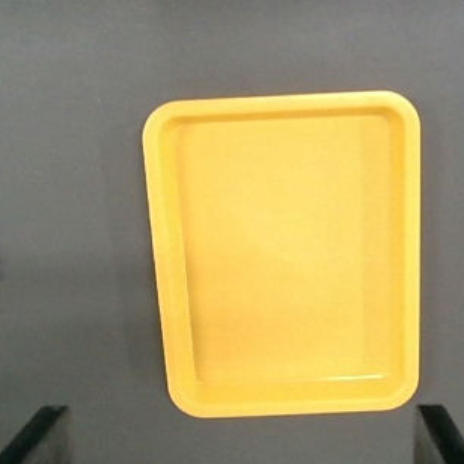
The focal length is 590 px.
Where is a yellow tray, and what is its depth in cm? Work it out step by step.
Pixel: (285, 196)
Opposite edges: (279, 97), (293, 413)
Size in the image = sqrt((293 - 279)^2 + (413 - 97)^2) = 316 px
True size ≈ 33.3 cm
Depth = focal length * true size / size in the image = 590 * 33.3 / 316 = 62.2 cm
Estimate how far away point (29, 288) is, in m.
0.629
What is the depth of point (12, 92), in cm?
58.3
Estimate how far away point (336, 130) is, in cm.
58.3
